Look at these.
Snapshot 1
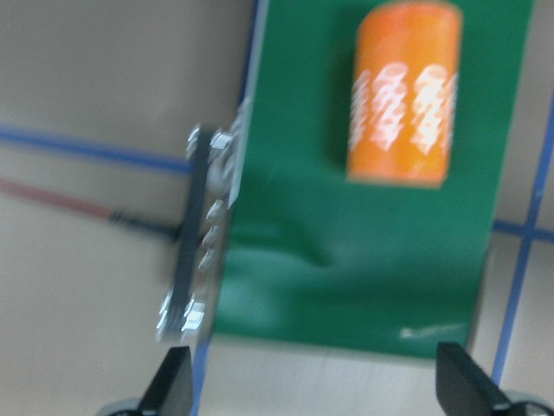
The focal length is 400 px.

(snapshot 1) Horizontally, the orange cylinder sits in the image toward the right.
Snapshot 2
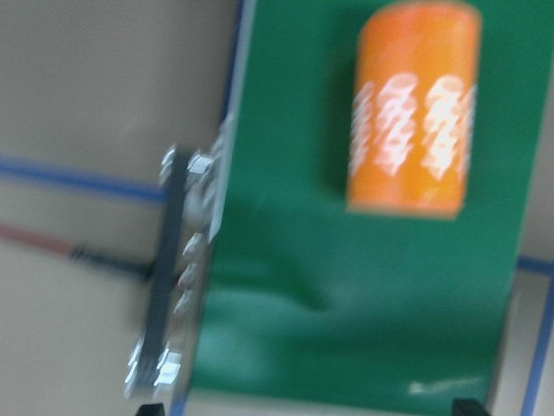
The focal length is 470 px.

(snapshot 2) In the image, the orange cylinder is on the right.
